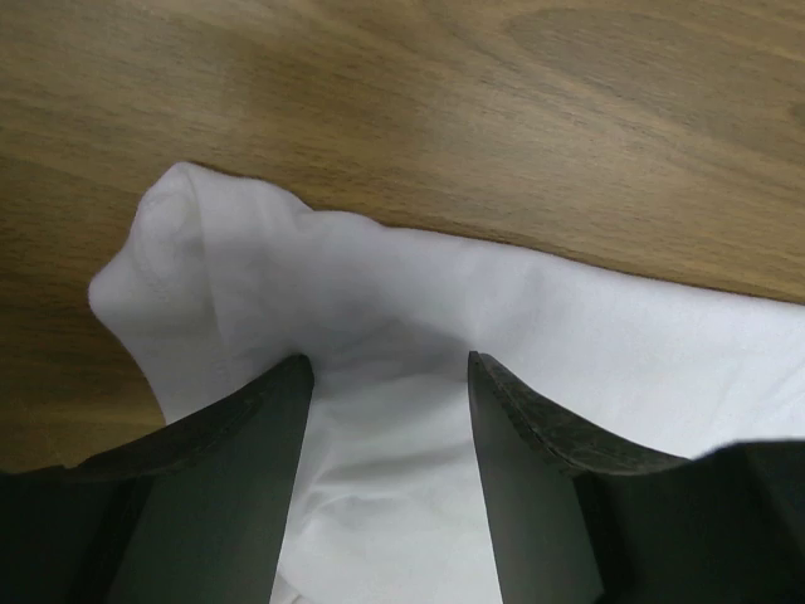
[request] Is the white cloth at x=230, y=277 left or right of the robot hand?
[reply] Left
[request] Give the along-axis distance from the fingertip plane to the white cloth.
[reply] 10 millimeters
